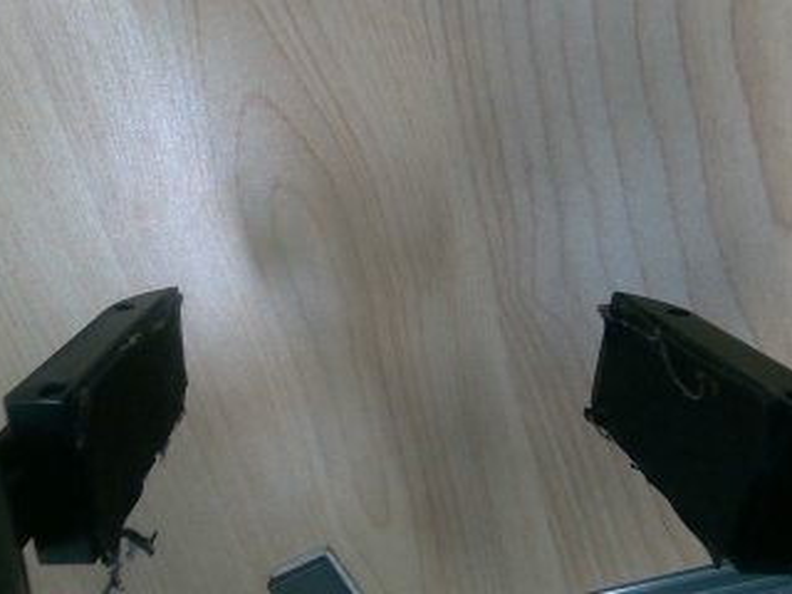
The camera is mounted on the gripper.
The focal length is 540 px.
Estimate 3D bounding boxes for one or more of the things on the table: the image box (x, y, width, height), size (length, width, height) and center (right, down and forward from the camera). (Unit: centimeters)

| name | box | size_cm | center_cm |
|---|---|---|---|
| dark rectangular metal object | [0, 290, 188, 274] | [3.2, 1.6, 6.8] | [-5.2, 1.6, 10.6] |

